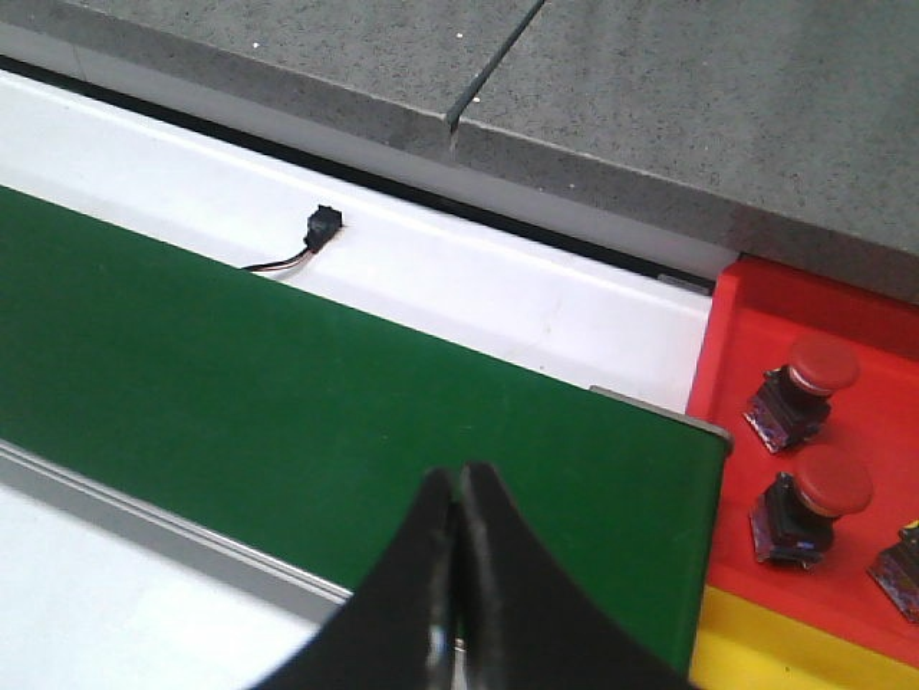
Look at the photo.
In this image, the red button at 834,482 sits on the gripper's right.
